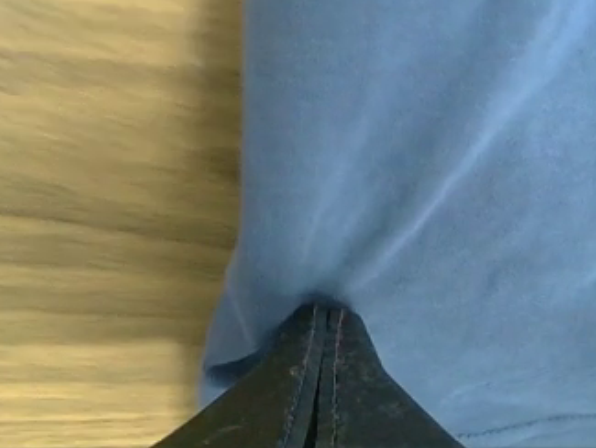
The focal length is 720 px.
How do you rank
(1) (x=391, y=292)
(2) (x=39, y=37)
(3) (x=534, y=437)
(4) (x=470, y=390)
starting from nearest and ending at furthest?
(2) (x=39, y=37)
(1) (x=391, y=292)
(4) (x=470, y=390)
(3) (x=534, y=437)

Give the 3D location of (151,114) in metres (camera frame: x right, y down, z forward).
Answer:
(-0.023, -0.017, 0.114)

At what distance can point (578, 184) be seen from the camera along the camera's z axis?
5.64 inches

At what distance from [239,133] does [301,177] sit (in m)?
0.014

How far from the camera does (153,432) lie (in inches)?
6.39

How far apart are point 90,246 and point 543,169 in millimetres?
86

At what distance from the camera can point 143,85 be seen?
0.111 meters

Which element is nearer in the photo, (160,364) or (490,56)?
(490,56)

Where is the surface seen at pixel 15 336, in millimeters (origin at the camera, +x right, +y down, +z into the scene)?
(-52, 21, 137)

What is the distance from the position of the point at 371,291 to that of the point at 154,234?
0.045 meters

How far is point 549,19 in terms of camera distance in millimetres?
119

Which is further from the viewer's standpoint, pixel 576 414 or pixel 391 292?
pixel 576 414

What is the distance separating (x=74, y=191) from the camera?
0.120 meters

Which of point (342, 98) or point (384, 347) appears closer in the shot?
point (342, 98)

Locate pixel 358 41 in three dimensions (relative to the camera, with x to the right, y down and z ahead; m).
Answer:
(0.010, -0.029, 0.116)

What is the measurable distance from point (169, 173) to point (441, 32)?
0.051 metres

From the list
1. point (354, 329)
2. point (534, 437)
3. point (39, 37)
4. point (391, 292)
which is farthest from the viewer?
point (534, 437)

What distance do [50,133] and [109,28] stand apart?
0.064 feet

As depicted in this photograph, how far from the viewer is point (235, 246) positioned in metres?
0.135

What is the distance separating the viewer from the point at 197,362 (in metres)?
0.151

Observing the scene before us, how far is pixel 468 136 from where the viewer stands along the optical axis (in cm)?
13.0

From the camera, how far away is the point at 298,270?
0.138 metres

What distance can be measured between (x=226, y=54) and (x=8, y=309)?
6.2 centimetres
